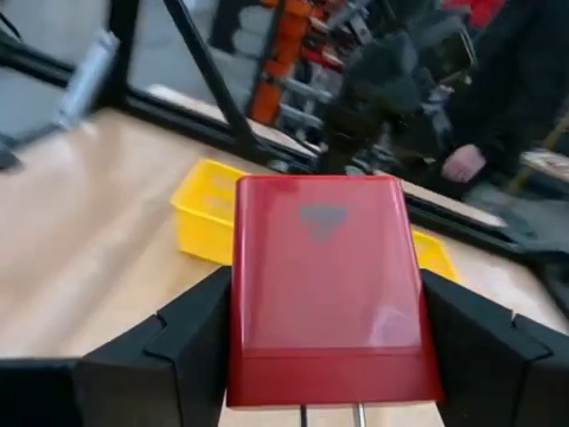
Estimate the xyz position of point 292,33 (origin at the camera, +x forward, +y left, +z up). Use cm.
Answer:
(235.2, -4.7, 109.9)

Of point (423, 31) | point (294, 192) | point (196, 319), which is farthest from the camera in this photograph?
point (423, 31)

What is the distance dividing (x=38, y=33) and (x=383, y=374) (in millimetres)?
777

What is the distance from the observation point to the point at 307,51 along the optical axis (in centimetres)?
238.2

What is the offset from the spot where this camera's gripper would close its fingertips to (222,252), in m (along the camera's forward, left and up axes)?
(0.259, 0.070, -0.018)

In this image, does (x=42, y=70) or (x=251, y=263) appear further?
(x=42, y=70)

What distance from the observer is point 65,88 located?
1.895 ft

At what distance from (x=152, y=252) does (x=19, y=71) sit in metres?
0.43

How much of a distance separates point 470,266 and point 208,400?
0.56 m

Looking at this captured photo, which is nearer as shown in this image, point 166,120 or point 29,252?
point 29,252

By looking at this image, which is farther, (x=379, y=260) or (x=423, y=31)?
(x=423, y=31)

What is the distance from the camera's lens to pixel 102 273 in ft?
1.04

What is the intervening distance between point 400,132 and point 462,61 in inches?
3.34

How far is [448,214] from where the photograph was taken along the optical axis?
0.66m

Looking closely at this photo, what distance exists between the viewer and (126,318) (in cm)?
28.8

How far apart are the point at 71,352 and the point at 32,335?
2.9 centimetres

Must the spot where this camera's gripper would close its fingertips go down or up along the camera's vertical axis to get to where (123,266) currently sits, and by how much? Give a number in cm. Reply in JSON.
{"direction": "down", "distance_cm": 2.7}

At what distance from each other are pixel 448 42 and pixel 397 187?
321 mm

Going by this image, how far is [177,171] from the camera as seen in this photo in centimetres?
49.8

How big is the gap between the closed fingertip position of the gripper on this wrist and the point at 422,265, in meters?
0.39

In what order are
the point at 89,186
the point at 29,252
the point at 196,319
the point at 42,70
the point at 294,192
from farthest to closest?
1. the point at 42,70
2. the point at 89,186
3. the point at 29,252
4. the point at 294,192
5. the point at 196,319

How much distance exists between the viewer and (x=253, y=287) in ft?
0.28

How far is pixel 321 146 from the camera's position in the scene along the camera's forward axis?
59.6 centimetres

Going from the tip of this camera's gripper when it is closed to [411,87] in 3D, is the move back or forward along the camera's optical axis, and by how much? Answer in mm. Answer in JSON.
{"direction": "forward", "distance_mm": 204}

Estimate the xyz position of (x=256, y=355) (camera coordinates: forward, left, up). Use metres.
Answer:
(0.078, 0.006, -0.029)

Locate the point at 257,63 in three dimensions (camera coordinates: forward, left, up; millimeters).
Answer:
(2448, 170, 954)

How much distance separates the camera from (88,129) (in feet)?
1.66
